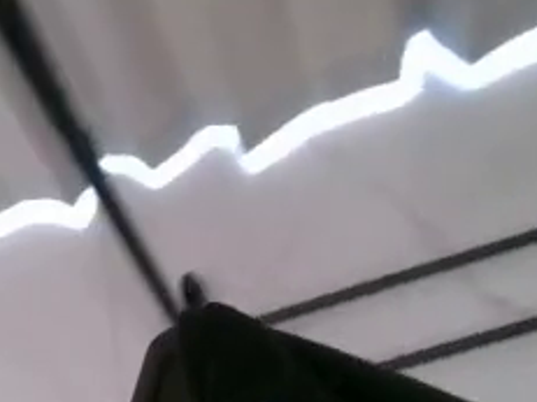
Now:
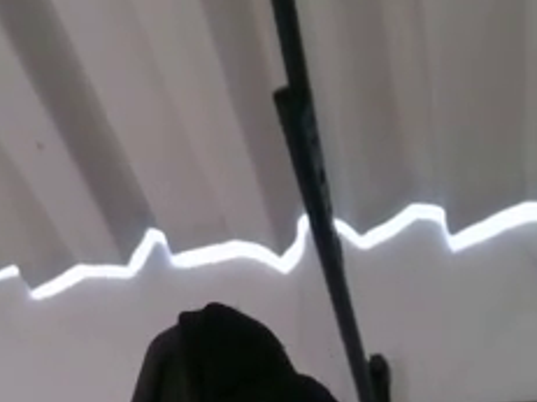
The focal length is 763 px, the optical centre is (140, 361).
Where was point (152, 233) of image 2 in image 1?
out of view
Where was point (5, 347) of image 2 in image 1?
out of view
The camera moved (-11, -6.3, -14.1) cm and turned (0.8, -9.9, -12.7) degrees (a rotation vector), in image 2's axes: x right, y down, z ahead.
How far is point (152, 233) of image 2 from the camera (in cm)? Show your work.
In image 1: out of view, so can't triangulate
Depth by eye ≈ 174.4 cm
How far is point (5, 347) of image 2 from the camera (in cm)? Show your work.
In image 1: out of view, so can't triangulate
Depth by eye ≈ 169.0 cm
